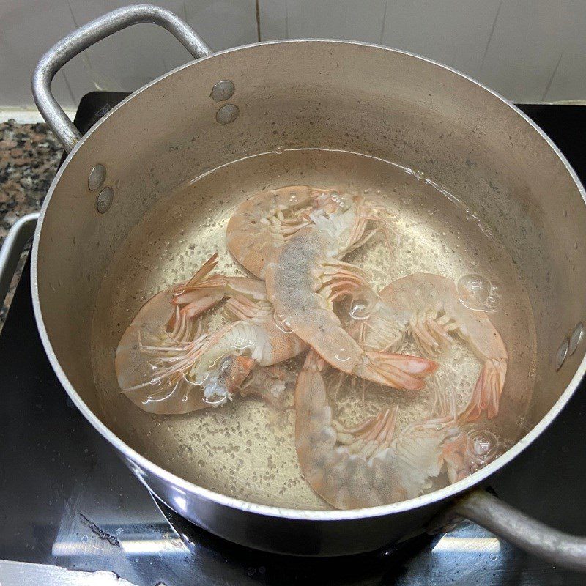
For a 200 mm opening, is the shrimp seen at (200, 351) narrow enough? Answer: yes
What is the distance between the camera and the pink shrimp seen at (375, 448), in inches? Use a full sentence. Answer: The pink shrimp seen at (375, 448) sits 17.7 in from the camera.
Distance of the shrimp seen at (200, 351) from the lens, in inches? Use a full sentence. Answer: From the viewpoint of this photo, the shrimp seen at (200, 351) is 19.0 in away.
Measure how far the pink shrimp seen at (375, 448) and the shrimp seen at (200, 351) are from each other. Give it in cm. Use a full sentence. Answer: In the real scene, the pink shrimp seen at (375, 448) and the shrimp seen at (200, 351) are separated by 11.0 cm, point to point.
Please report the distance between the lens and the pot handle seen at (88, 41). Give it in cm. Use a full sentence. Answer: Relative to the camera, the pot handle seen at (88, 41) sits at a depth of 43.8 cm.
